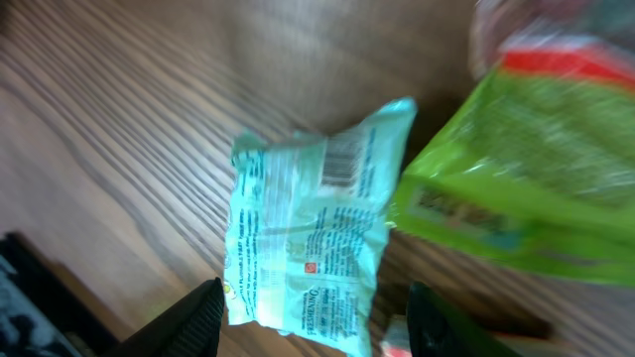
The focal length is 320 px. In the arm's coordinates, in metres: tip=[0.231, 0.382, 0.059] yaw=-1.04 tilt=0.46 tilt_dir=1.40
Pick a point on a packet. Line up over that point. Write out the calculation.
Packet: at (308, 237)
Spot straight below the gripper: (354, 243)
Error right in the picture ≈ -0.018 m
Error up in the picture ≈ 0.003 m
Picture right, in the arm's axes = (cos(yaw), sin(yaw)) = (cos(-1.04), sin(-1.04)) = (0.506, -0.862)
Picture up, in the arm's axes = (-sin(yaw), cos(yaw)) = (0.862, 0.506)
Move = error right * picture right + error up * picture up = -0.018 * (0.506, -0.862) + 0.003 * (0.862, 0.506) = (-0.007, 0.017) m
Goal = tip + move = (0.231, 0.382) + (-0.007, 0.017) = (0.224, 0.399) m
Distance to move = sqrt((-0.007)^2 + 0.017^2) = 0.018 m
Lined up before moving (within 0.02 m)? 0.018 < 0.02, so yes
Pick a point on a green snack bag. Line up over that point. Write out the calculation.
Green snack bag: at (514, 193)
Spot straight below the gripper: (354, 243)
Error right in the picture ≈ 0.060 m
Error up in the picture ≈ 0.026 m
Picture right, in the arm's axes = (cos(yaw), sin(yaw)) = (cos(-1.04), sin(-1.04)) = (0.506, -0.862)
Picture up, in the arm's axes = (-sin(yaw), cos(yaw)) = (0.862, 0.506)
Move = error right * picture right + error up * picture up = 0.060 * (0.506, -0.862) + 0.026 * (0.862, 0.506) = (0.053, -0.039) m
Goal = tip + move = (0.231, 0.382) + (0.053, -0.039) = (0.284, 0.343) m
Distance to move = sqrt(0.053^2 + (-0.039)^2) = 0.066 m
Lined up before moving (within 0.02 m)? 0.066 >= 0.02, so no
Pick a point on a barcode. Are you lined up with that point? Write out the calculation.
Barcode: at (342, 157)
Spot straight below the gripper: (354, 243)
Error right in the picture ≈ -0.002 m
Error up in the picture ≈ 0.038 m
Picture right, in the arm's axes = (cos(yaw), sin(yaw)) = (cos(-1.04), sin(-1.04)) = (0.506, -0.862)
Picture up, in the arm's axes = (-sin(yaw), cos(yaw)) = (0.862, 0.506)
Move = error right * picture right + error up * picture up = -0.002 * (0.506, -0.862) + 0.038 * (0.862, 0.506) = (0.032, 0.021) m
Goal = tip + move = (0.231, 0.382) + (0.032, 0.021) = (0.263, 0.403) m
Distance to move = sqrt(0.032^2 + 0.021^2) = 0.038 m
Lined up (within 0.02 m)? 0.038 >= 0.02, so no
